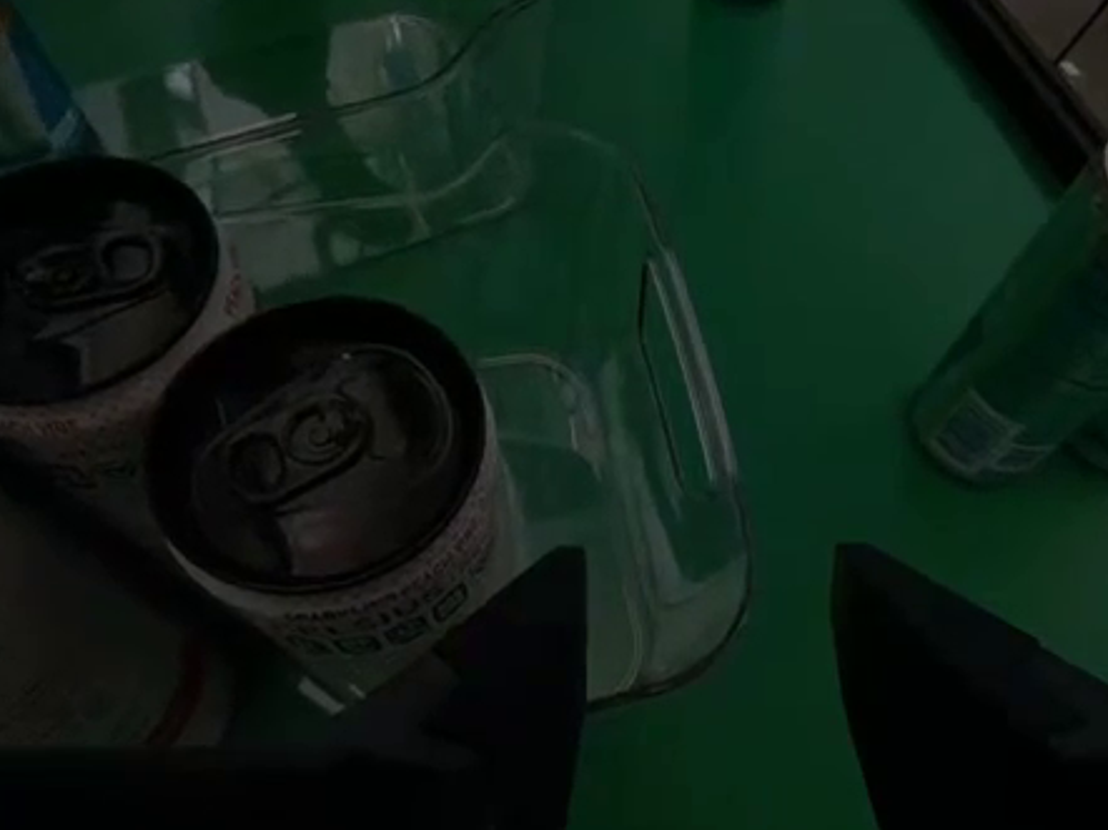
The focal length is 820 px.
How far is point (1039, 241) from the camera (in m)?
0.242
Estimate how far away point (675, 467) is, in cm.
30.2
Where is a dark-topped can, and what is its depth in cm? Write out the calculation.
Location: (324, 457)
Edges: (207, 588), (472, 369)
Apparent size = √((472 − 207)² + (588 − 369)²) = 344 px
Real size ≈ 5.3 cm
Depth = focal length × real size ÷ apparent size = 820 × 5.3 ÷ 344 = 12.6 cm
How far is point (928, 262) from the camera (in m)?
0.367
